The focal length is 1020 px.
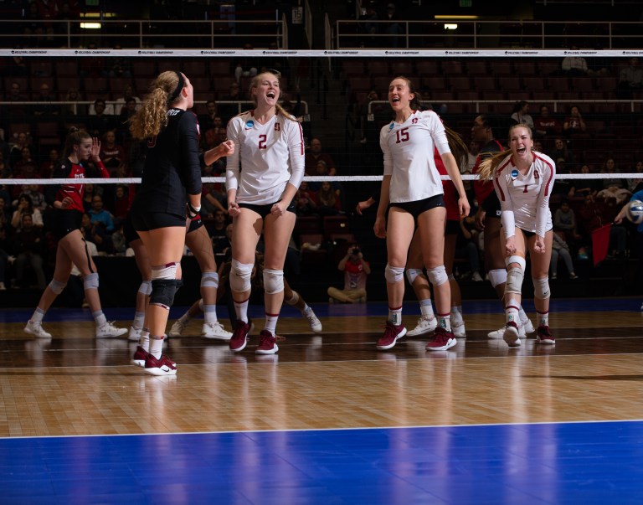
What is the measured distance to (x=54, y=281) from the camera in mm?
9594

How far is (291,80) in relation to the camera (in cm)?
1989

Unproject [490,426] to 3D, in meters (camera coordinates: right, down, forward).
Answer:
(0.80, 0.82, 4.83)

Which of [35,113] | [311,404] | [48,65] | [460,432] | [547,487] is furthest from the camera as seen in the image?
[48,65]

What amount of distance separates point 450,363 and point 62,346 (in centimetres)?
357

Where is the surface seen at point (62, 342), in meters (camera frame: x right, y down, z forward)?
(-2.35, 0.82, 9.28)

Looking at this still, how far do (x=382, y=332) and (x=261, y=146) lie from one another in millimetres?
2818

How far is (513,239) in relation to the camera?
27.6ft

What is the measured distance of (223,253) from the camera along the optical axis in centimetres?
1483

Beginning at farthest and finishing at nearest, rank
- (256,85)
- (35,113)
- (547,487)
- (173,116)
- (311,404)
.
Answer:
(35,113) > (256,85) > (173,116) > (311,404) > (547,487)

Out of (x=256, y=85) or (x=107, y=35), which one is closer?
(x=256, y=85)

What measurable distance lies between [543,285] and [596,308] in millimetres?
4843

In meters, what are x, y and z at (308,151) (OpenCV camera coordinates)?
(-0.20, -1.55, 15.60)

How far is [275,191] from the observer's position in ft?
26.1

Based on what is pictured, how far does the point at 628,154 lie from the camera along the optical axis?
1734 centimetres

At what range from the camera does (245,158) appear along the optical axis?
8047 millimetres

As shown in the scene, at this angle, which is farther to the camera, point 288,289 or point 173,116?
point 288,289

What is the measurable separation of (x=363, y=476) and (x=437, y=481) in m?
0.28

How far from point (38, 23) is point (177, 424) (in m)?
19.1

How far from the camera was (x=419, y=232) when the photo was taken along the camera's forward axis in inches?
337

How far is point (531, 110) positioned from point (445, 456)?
15116mm

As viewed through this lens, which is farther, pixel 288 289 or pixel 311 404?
pixel 288 289

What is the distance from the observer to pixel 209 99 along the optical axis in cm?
1752
